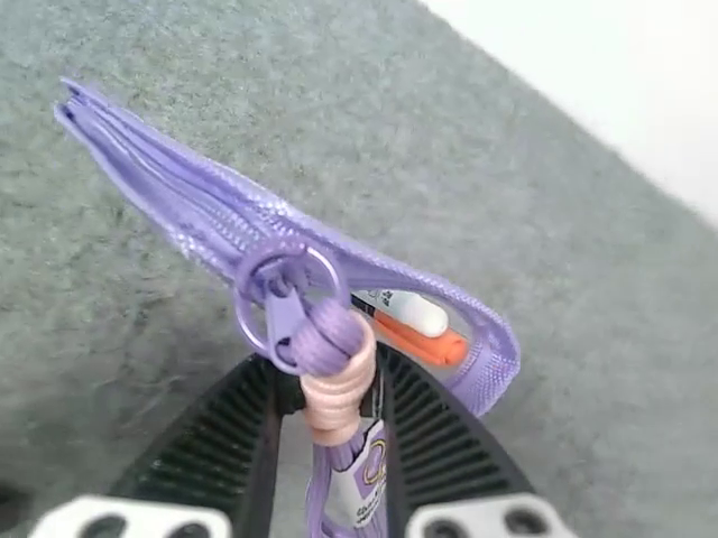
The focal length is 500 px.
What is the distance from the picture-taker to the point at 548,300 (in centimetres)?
36.3

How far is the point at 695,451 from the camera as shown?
1.121 ft

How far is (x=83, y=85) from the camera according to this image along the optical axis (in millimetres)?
346

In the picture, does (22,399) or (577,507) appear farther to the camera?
(577,507)

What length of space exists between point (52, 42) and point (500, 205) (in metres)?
0.34

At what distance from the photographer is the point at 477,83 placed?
440mm

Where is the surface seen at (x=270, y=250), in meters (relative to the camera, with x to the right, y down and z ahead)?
(-0.021, -0.004, 0.107)

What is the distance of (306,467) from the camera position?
278 millimetres

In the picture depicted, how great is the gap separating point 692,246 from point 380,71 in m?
0.30

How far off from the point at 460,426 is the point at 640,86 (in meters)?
0.40

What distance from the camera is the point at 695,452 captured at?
0.34 m

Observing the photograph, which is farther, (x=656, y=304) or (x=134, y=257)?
(x=656, y=304)

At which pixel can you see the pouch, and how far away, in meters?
(167, 178), 0.129 meters

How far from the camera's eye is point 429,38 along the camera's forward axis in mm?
450

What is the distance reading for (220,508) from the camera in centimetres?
7.6

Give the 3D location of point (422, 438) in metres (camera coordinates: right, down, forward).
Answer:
(0.010, 0.032, 0.095)

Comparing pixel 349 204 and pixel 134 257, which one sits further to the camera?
pixel 349 204

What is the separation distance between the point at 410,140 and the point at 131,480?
35.1cm
